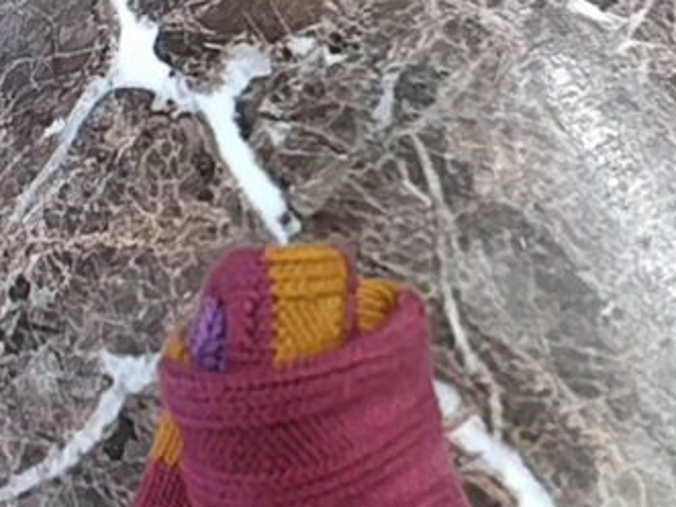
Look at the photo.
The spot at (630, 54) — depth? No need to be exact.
12 centimetres.
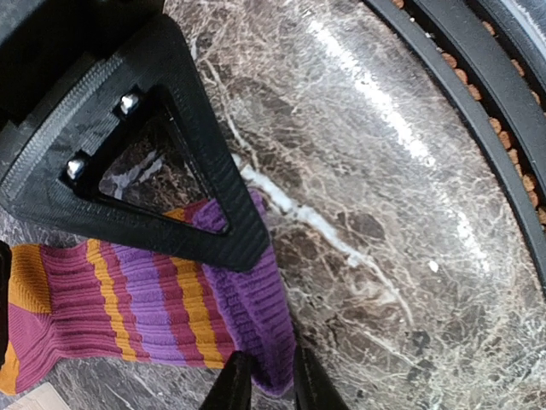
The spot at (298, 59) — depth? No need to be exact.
11 centimetres.
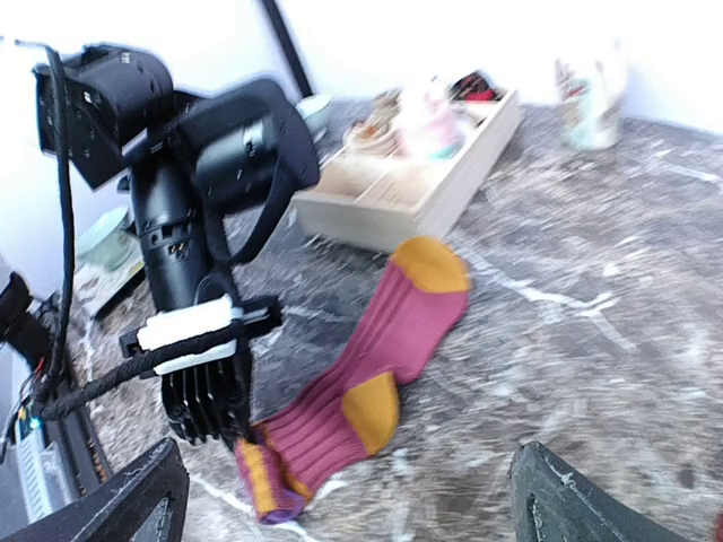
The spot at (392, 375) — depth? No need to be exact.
24 centimetres.
